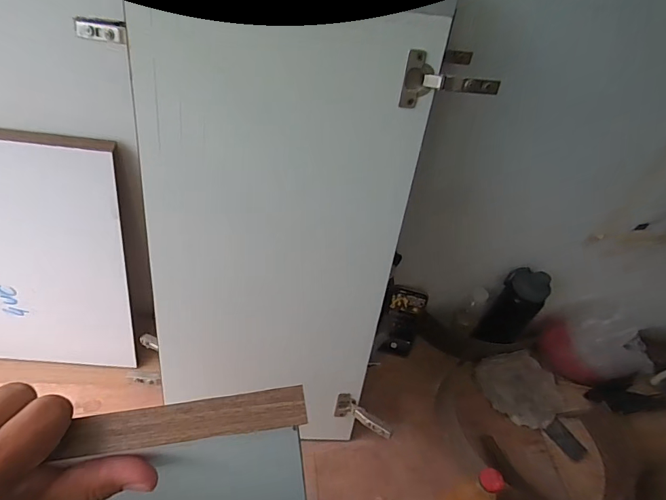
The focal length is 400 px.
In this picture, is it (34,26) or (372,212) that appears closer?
(372,212)

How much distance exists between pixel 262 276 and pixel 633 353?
0.834m

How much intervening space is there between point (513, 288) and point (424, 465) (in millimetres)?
391

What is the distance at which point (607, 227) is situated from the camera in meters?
0.791

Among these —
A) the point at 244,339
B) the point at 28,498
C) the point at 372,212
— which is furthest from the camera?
the point at 244,339

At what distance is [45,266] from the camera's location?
0.732 meters

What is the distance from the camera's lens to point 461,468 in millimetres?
731

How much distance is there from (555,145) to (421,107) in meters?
0.598

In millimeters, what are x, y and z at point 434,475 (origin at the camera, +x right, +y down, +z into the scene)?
(181, 409, 737)

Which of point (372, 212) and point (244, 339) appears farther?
point (244, 339)

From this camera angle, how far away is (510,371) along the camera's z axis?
93.0 cm

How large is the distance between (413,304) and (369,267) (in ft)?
1.085

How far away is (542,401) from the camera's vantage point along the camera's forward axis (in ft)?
2.950

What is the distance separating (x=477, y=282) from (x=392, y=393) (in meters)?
0.302

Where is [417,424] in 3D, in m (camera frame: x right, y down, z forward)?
(0.169, 0.356, 0.825)

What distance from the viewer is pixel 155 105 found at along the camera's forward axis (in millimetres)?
452

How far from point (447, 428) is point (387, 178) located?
20.07 inches

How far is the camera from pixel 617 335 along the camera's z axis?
34.84 inches

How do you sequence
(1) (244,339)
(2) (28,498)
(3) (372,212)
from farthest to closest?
(1) (244,339)
(3) (372,212)
(2) (28,498)

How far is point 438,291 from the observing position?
92.6 cm

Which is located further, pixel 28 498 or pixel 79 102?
pixel 79 102

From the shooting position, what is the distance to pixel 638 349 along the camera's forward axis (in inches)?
36.65

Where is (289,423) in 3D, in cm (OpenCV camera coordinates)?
(-2.5, 9.7, 22.1)
